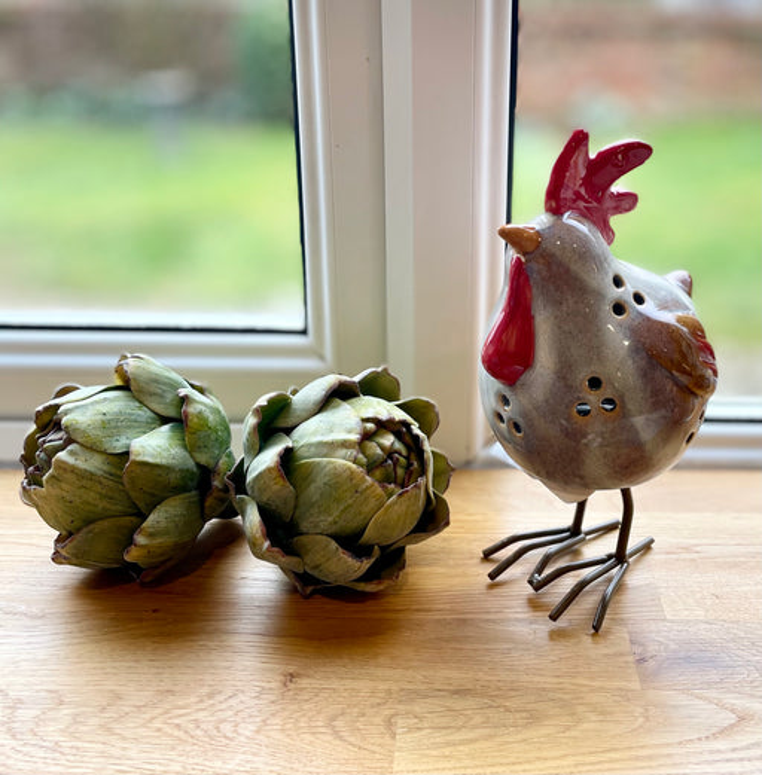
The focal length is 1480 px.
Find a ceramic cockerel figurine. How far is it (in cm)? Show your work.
Location: (591, 362)
Endpoints: (587, 134), (596, 629)
Apparent span = √((596 − 587)² + (629 − 134)²) = 495 px
Actual span ≈ 21.3 cm
Depth = focal length × actual span ÷ apparent span = 1480 × 21.3 ÷ 495 = 63.7 cm
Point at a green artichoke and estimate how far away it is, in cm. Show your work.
Location: (340, 479)
Endpoints: (286, 574), (396, 378)
Apparent span = √((396 − 286)² + (574 − 378)²) = 225 px
Actual span ≈ 10.2 cm
Depth = focal length × actual span ÷ apparent span = 1480 × 10.2 ÷ 225 = 67.1 cm
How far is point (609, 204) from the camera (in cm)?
66.3
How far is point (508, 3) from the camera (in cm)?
75.5
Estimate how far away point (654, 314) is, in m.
0.64
